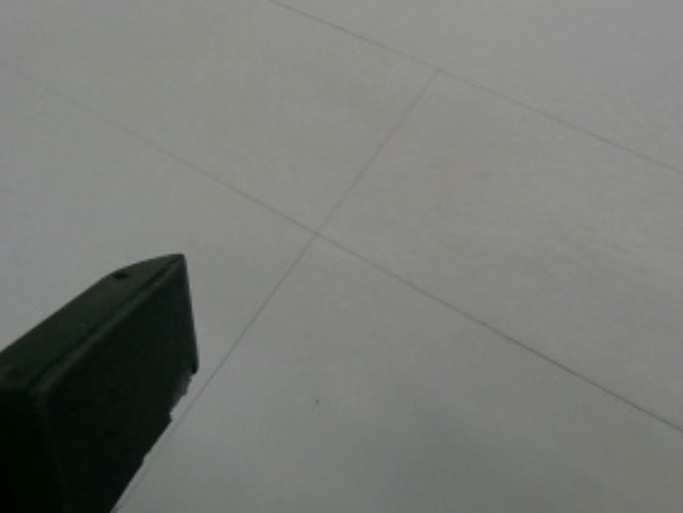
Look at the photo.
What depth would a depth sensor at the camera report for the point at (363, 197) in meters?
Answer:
around 0.198 meters
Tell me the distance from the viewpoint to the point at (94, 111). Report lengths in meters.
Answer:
around 0.230 meters
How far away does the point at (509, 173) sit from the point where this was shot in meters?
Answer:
around 0.194 meters
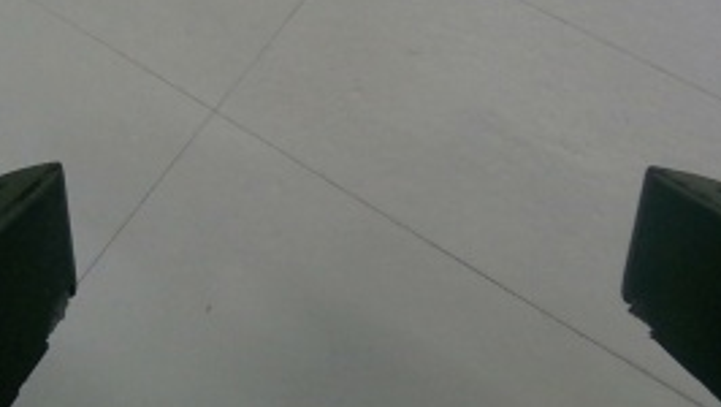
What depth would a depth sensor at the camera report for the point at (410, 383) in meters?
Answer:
around 0.162 meters
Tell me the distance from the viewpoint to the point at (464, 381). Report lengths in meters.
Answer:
around 0.164 meters
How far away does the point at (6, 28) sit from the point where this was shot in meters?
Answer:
around 0.180 meters
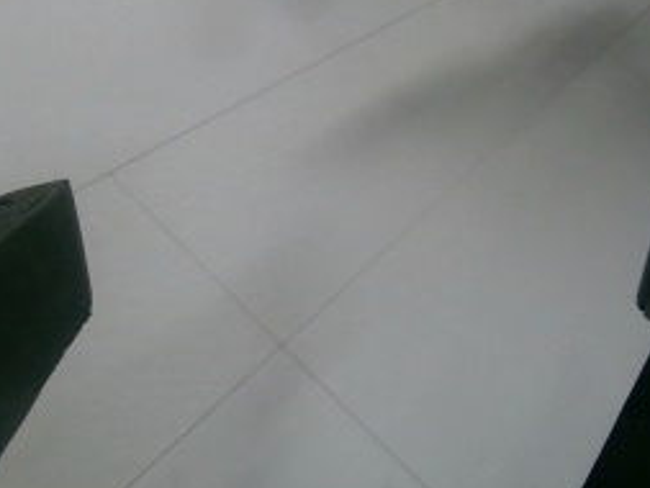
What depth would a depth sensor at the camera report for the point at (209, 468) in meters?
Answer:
around 0.164 meters
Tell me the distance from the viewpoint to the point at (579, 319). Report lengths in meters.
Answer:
around 0.233 meters
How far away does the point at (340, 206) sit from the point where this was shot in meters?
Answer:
around 0.232 meters
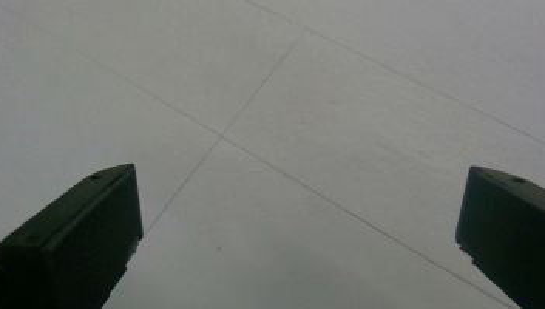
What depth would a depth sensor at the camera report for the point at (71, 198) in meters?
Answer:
around 0.075 meters
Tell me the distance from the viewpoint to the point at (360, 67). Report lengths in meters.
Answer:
around 0.206 meters
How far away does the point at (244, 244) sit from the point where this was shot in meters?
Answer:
around 0.162 meters
